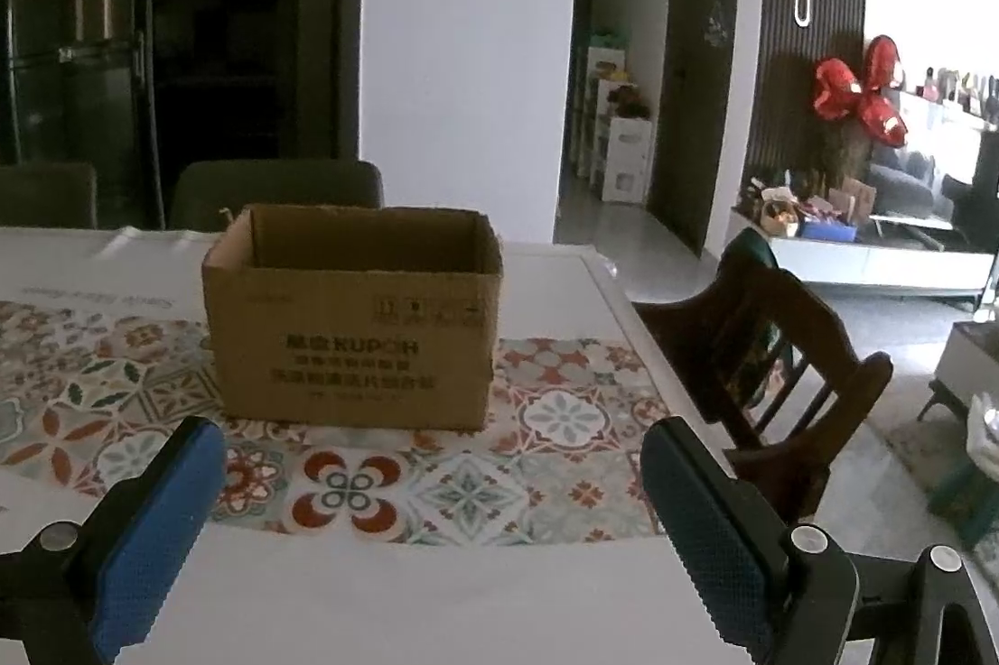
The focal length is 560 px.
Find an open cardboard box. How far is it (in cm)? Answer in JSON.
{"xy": [352, 350], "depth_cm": 42.6}
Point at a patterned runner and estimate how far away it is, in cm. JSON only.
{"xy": [352, 484], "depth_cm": 40.1}
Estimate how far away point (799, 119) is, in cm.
222.6
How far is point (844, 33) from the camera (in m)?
2.026
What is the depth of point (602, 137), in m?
3.673
